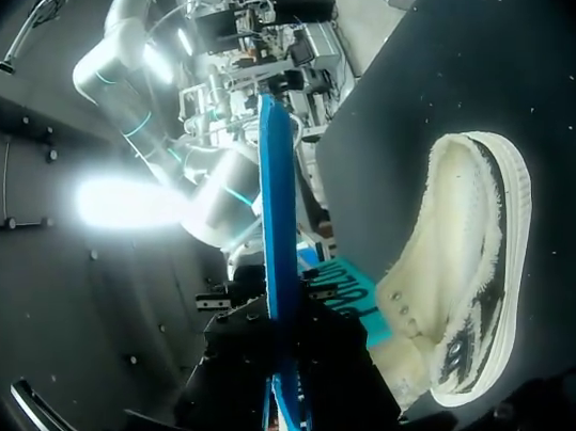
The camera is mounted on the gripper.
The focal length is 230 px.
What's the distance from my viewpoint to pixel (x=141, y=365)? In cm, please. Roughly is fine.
It's 182 centimeters away.
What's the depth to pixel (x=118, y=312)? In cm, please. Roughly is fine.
Its depth is about 182 centimeters.
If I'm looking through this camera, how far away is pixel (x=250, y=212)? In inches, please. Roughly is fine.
14 inches from the camera.
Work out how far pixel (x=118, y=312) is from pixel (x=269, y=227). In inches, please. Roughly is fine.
About 109 inches apart.
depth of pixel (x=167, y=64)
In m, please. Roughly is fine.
It's about 3.11 meters away.
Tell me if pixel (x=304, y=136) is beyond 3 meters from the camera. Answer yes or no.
no
